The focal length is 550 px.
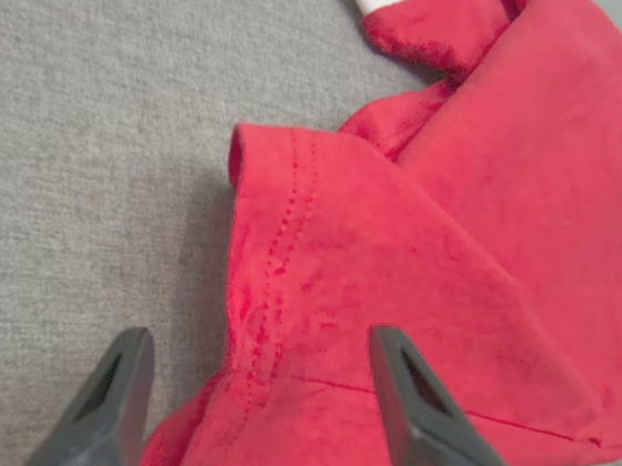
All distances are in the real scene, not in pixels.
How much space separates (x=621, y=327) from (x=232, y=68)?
0.197 meters

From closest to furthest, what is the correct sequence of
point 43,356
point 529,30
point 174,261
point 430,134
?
point 43,356 < point 174,261 < point 430,134 < point 529,30

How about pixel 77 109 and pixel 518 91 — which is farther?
pixel 518 91

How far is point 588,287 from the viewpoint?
225 mm

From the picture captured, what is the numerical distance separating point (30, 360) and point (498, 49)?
0.185m

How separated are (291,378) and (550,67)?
0.160m

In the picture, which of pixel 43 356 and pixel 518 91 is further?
pixel 518 91

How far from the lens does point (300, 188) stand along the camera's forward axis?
11.4 centimetres

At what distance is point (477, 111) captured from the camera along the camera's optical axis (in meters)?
0.186

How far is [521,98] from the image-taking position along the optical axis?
7.92 inches

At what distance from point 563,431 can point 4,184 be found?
19.4 cm

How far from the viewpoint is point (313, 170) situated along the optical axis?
11.6 centimetres

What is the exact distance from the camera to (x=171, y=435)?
116 millimetres

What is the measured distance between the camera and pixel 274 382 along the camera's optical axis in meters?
0.120

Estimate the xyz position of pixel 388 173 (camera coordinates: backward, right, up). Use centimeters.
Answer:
(-12.7, 1.7, 1.3)

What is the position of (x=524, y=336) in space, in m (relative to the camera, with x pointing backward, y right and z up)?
(-0.162, 0.062, -0.031)

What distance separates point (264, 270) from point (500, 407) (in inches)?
3.99

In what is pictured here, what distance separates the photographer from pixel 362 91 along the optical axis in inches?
8.20

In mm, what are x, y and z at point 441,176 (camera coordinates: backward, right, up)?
(-172, 39, 17)

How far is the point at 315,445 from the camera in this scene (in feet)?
0.417

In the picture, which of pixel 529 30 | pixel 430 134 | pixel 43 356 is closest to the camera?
pixel 43 356

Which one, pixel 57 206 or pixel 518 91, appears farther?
pixel 518 91
